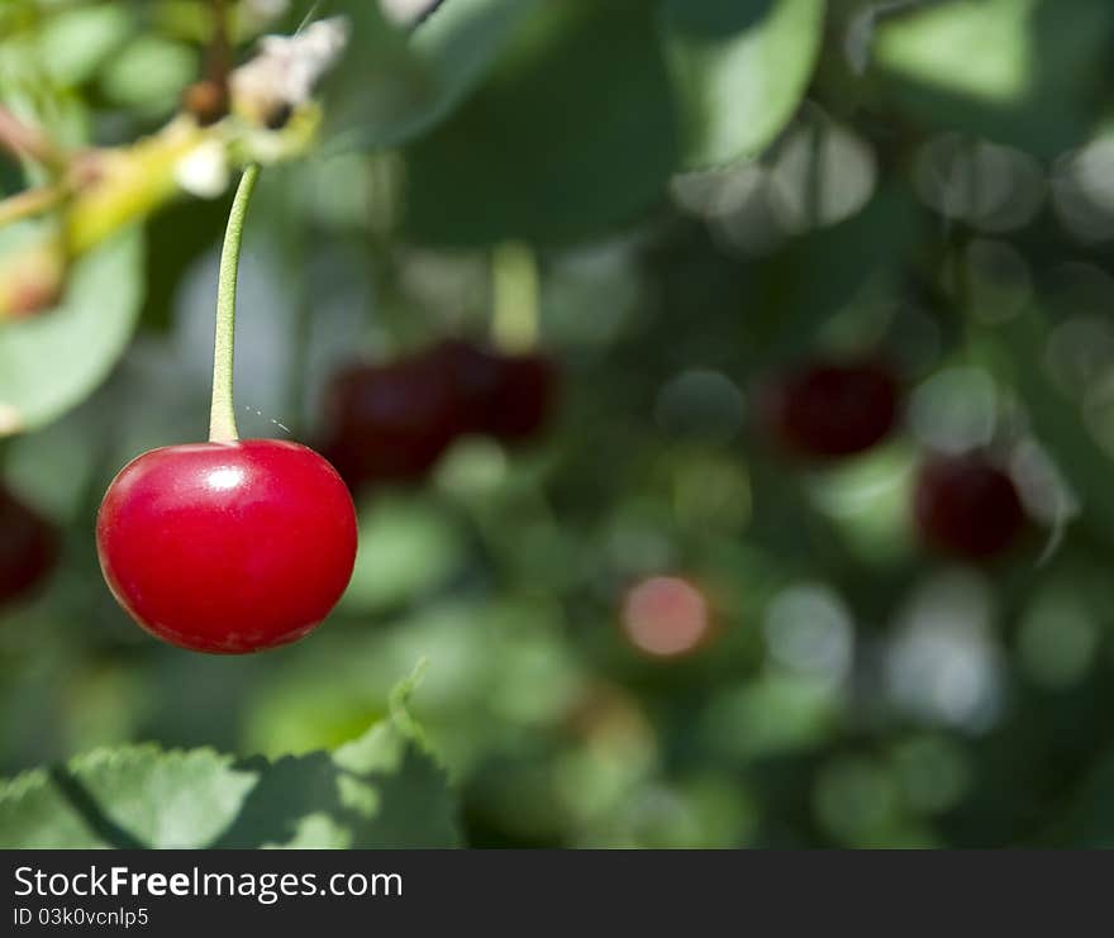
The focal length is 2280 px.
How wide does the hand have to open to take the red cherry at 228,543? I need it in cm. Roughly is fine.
Looks like 2 cm.
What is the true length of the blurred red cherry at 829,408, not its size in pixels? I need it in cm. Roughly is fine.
About 2 cm, I think.
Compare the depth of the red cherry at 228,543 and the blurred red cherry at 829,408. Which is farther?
The farther one is the blurred red cherry.
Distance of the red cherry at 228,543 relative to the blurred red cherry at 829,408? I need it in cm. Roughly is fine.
14 cm
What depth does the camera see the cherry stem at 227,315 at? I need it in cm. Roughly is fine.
Its depth is about 18 cm.
